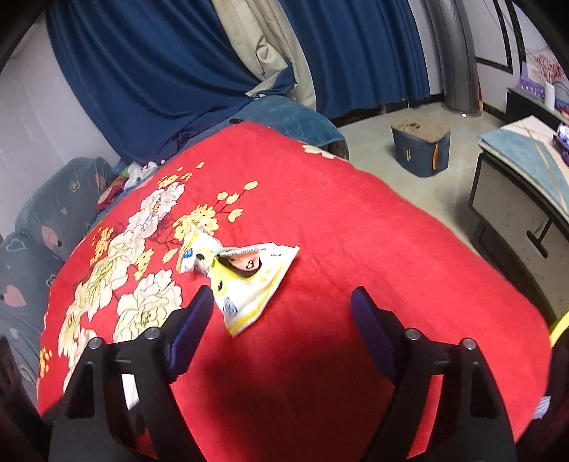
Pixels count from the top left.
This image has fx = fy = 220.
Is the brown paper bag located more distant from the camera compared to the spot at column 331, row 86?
I don't see any brown paper bag in this image.
Do you see a yellow wrapper anywhere?
yes
Give me the depth of the spot at column 388, row 106. [mm]
Its depth is about 1519 millimetres.
As seen in the photo, which lies farther from the camera: the spot at column 151, row 226 or the spot at column 170, row 282?
I think the spot at column 151, row 226.
